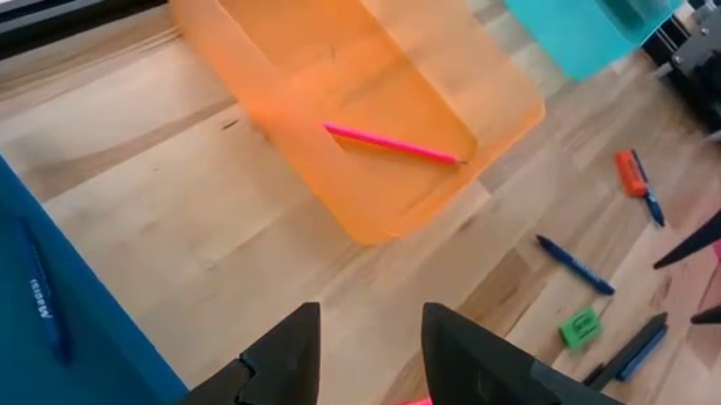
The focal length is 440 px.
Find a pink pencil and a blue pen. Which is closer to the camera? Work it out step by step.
Pink pencil: pixel (349, 133), depth ≈ 35.0 cm
Blue pen: pixel (38, 283), depth ≈ 24.2 cm
Compare the depths: 24.2 < 35.0
Answer: blue pen
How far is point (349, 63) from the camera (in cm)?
38.3
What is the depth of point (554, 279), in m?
0.387
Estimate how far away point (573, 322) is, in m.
0.373
